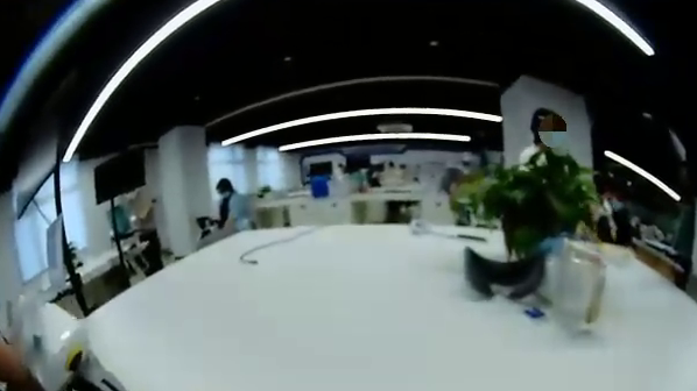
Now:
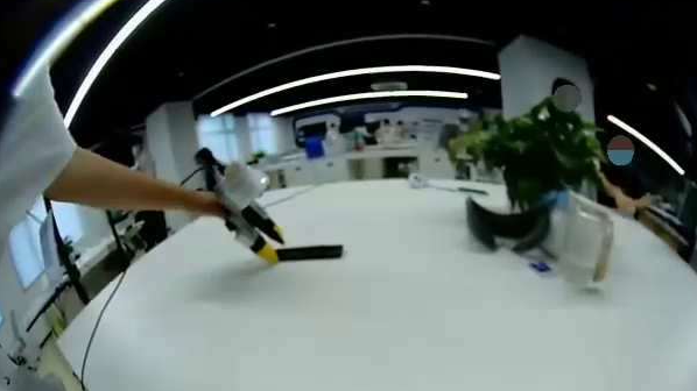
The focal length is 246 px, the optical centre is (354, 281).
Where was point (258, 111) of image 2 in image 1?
[267, 144]
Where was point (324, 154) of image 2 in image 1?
[329, 194]
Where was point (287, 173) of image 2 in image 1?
[291, 211]
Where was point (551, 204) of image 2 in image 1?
[547, 251]
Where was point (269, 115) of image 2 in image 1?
[278, 150]
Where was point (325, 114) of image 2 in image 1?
[332, 153]
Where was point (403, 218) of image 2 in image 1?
[403, 264]
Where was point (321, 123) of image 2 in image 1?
[327, 163]
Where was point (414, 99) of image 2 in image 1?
[418, 142]
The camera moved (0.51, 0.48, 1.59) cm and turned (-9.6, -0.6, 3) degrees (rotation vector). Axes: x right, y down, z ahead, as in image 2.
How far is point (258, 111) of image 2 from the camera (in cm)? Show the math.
Match in image 1: (267, 144)
Lens distortion: too large to triangulate
Estimated depth ≈ 402.7 cm
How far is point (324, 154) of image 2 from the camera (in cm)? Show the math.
Match in image 1: (329, 194)
Lens distortion: too large to triangulate
Estimated depth ≈ 286.7 cm
